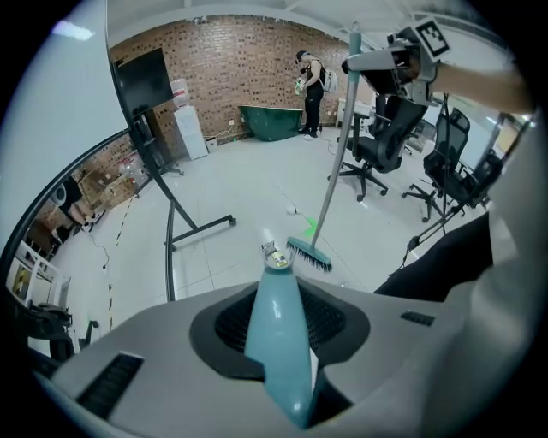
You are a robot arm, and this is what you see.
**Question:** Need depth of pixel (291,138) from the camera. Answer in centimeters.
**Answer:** I'd estimate 222.8 centimeters.

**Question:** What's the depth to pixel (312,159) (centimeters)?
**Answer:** It's about 164.2 centimeters away.

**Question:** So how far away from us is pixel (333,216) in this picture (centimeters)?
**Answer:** Estimated at 100.2 centimeters.

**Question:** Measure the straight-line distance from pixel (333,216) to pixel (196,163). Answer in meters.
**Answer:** Just about 2.007 meters.

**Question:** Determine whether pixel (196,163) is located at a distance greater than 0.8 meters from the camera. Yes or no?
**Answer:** Yes.

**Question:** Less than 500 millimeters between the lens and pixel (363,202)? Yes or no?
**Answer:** No.

